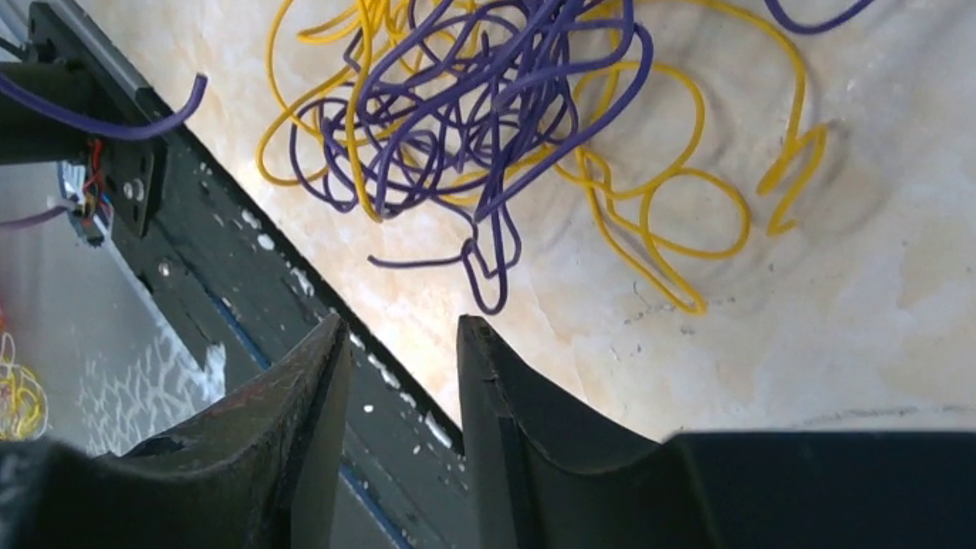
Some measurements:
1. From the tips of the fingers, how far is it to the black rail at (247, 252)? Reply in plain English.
The separation between the fingertips and the black rail at (247, 252) measures 0.187 metres.
